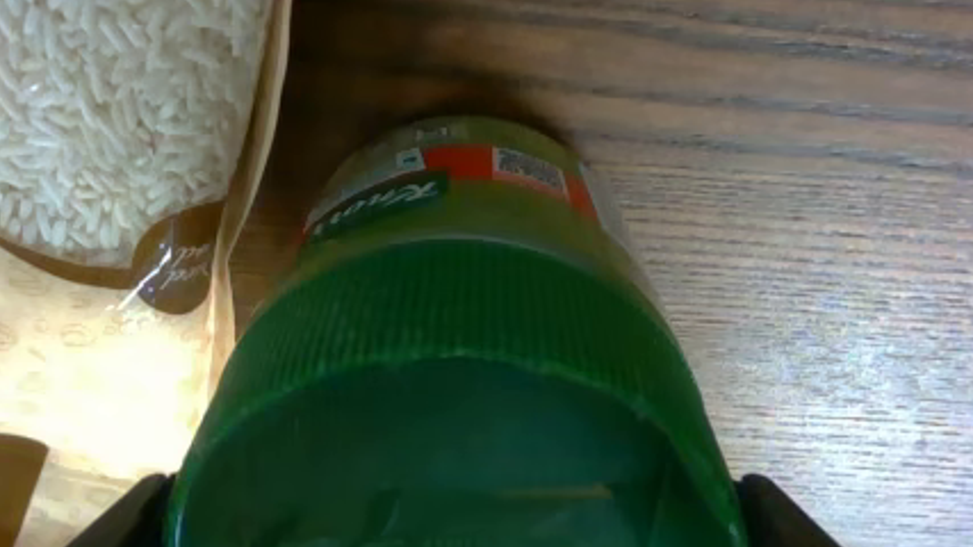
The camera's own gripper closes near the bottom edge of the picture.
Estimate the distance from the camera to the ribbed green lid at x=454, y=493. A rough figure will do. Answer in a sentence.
Looking through the camera, the ribbed green lid at x=454, y=493 is about 8cm away.
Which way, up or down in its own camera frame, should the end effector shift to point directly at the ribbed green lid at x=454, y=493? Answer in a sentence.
In my own camera frame, to point at the ribbed green lid at x=454, y=493 I have to go up.
